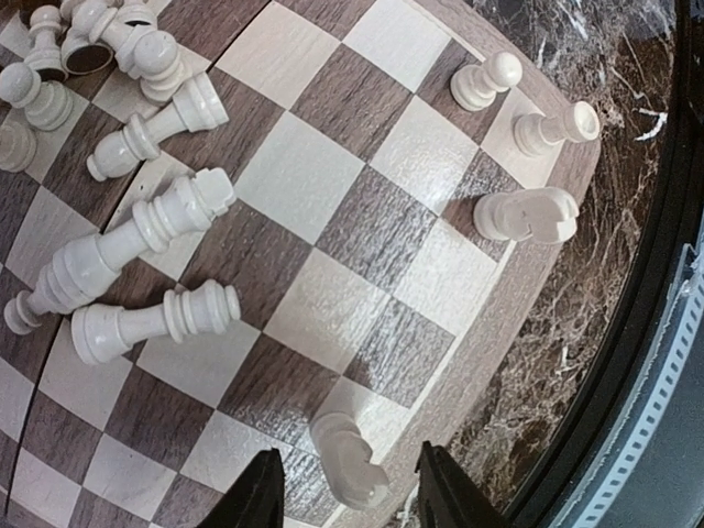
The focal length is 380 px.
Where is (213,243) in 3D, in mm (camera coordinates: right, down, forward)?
(-38, -6, 107)

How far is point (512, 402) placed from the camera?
0.548 feet

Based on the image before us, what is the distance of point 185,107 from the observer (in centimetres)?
8.8

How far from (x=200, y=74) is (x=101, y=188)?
46 mm

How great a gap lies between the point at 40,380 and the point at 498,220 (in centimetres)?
16.2

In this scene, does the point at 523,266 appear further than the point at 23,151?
Yes

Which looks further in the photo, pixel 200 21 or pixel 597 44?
pixel 597 44

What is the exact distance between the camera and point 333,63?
4.29 inches

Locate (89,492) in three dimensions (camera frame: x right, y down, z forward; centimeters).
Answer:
(-9.5, 8.5, 10.2)

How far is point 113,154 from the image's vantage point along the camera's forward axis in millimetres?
86

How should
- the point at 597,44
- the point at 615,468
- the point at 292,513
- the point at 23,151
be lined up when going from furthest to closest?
the point at 615,468
the point at 597,44
the point at 292,513
the point at 23,151

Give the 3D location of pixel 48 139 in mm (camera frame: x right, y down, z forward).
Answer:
(-94, -41, 91)

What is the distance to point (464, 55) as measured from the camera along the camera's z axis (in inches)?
4.68

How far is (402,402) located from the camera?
12.6cm

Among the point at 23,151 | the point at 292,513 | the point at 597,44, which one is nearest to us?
the point at 23,151

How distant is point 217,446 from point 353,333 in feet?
0.197

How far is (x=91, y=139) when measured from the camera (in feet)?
0.310

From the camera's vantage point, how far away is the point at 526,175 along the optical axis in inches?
5.07

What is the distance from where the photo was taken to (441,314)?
126 mm

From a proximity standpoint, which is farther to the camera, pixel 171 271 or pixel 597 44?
pixel 597 44

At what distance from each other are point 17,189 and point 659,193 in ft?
1.082

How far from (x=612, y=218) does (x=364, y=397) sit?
168 mm

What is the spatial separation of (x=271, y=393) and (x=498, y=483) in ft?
0.480
